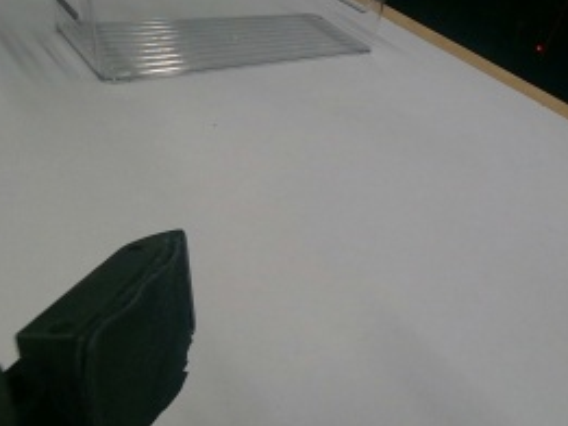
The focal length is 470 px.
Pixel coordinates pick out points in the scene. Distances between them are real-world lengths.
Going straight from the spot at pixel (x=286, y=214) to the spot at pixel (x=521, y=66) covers 74.2 in.
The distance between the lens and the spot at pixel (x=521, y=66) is 70.0 in.
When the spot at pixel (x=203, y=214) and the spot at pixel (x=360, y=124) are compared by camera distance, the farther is the spot at pixel (x=360, y=124).
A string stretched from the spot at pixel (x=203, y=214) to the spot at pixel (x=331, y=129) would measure 4.9 in.
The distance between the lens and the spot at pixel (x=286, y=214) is 9.9 in.
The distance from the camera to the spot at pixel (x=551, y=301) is 8.9 in.
